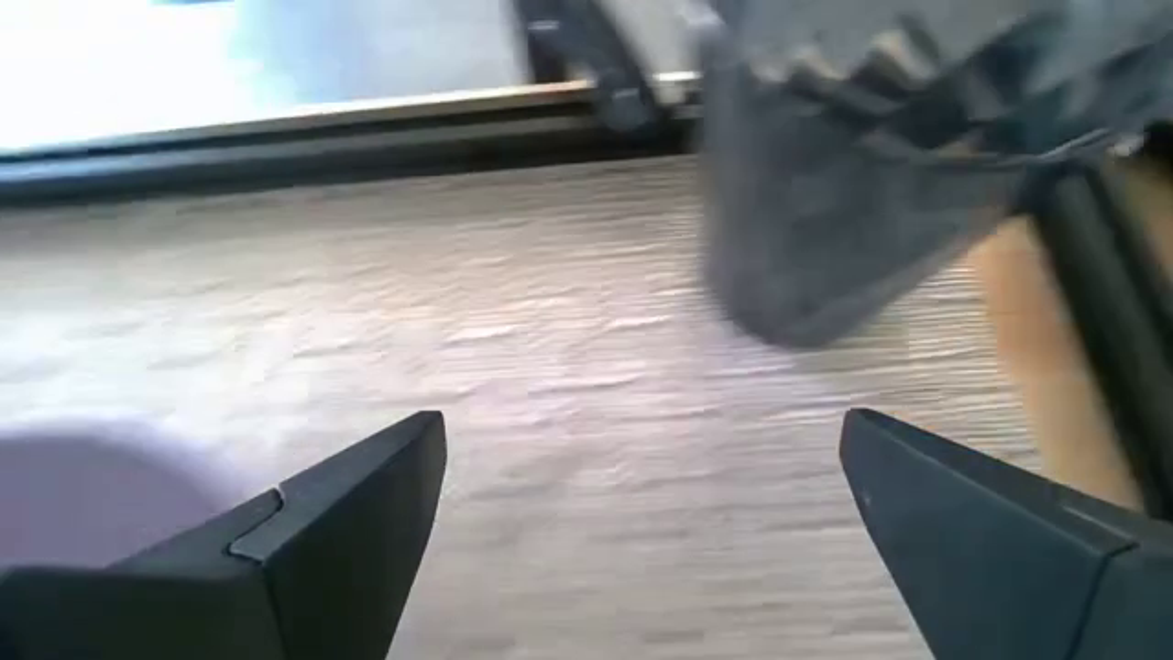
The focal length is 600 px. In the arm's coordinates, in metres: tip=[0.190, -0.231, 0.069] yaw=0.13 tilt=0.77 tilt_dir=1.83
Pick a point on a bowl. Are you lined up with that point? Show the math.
Bowl: at (81, 486)
Where the gripper would land if lowered straight down: (664, 495)
Offset right in the picture: about -0.194 m
Offset up in the picture: about 0.002 m
Picture right, in the arm's axes = (cos(yaw), sin(yaw)) = (cos(0.13), sin(0.13)) = (0.992, 0.130)
Picture up, in the arm's axes = (-sin(yaw), cos(yaw)) = (-0.130, 0.992)
Move = offset right * picture right + offset up * picture up = -0.194 * (0.992, 0.130) + 0.002 * (-0.130, 0.992) = (-0.193, -0.023) m
New position = tip + move = (0.190, -0.231) + (-0.193, -0.023) = (-0.003, -0.254) m
Distance to move = sqrt((-0.193)^2 + (-0.023)^2) = 0.194 m
Lined up (within 0.02 m)? 0.194 >= 0.02, so no
